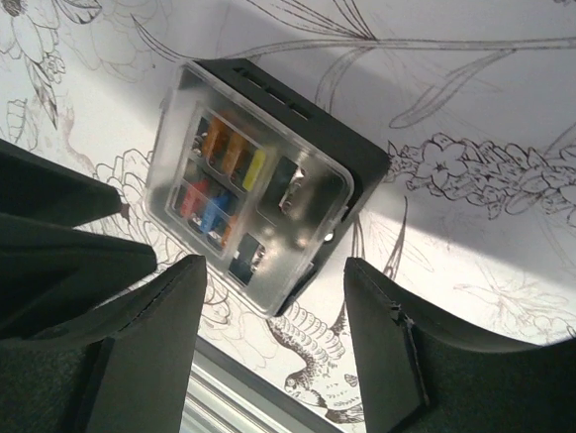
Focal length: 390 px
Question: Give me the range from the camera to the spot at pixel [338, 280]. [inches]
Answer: 7.8 inches

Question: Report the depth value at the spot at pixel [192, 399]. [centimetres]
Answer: 31.6 centimetres

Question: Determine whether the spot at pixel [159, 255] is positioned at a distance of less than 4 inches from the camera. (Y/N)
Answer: N

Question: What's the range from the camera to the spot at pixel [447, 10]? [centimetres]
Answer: 13.2 centimetres

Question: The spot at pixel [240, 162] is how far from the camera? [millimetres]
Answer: 155 millimetres

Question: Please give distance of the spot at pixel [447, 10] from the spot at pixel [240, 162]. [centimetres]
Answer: 9.1 centimetres

